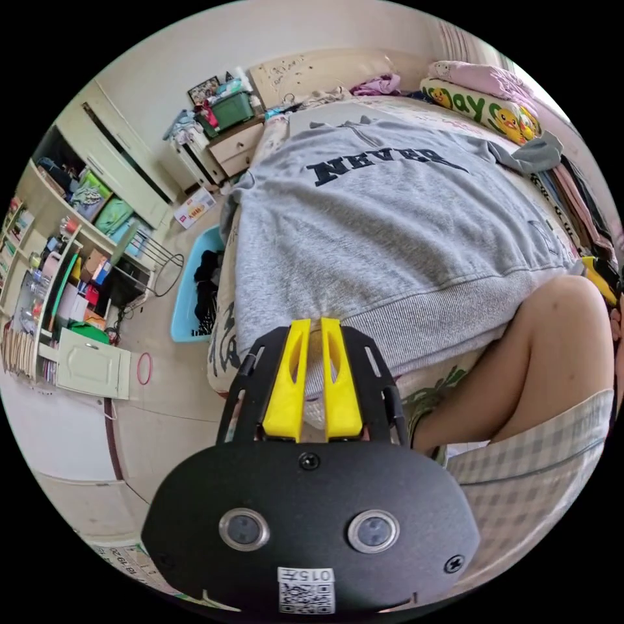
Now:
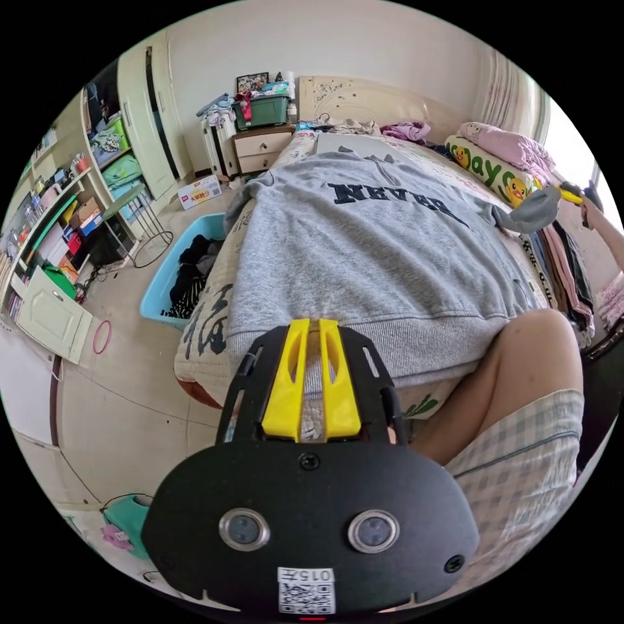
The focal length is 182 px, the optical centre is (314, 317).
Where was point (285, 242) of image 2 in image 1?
[275, 244]
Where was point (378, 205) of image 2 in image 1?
[363, 173]
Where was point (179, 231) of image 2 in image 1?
[187, 251]
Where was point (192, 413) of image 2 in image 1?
hidden
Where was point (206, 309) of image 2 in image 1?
[220, 328]
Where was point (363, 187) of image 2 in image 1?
[343, 159]
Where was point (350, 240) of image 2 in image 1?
[338, 223]
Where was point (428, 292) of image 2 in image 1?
[431, 261]
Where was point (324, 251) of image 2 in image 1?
[314, 243]
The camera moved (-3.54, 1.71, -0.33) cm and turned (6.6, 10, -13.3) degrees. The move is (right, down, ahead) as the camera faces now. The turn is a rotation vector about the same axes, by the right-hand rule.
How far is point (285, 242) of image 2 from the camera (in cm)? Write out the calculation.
Match in image 1: (275, 244)
Lens distortion: small
Corrected for the turn = (275, 244) rotated by (-6.6, -10, 13.3) degrees = (259, 254)
Disparity in x = 259 - 285 = -26 px
Pixels from centre = 259 - 314 = -55 px
Depth = (focal length · move right - pixels from centre · move ahead) / disparity = (182 · (-3.54) - (-55) · (-0.33)) / (-26) = (-644.28 - 18.15) / (-26) = -662.43 / (-26) = 25.5 cm
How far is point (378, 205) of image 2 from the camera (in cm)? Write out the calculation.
Match in image 1: (363, 173)
Lens distortion: too large to triangulate
Depth by eye ≈ 31.1 cm
